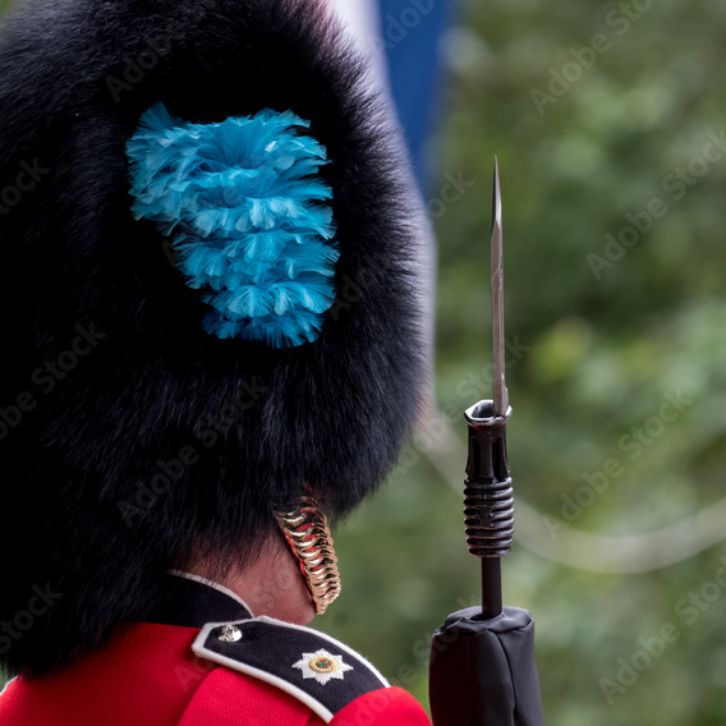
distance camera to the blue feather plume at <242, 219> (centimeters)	131
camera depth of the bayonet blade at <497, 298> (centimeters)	138
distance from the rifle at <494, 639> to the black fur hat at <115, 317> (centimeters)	31
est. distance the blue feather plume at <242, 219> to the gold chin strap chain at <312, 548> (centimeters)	22
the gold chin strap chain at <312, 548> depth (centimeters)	138
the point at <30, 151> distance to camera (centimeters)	134
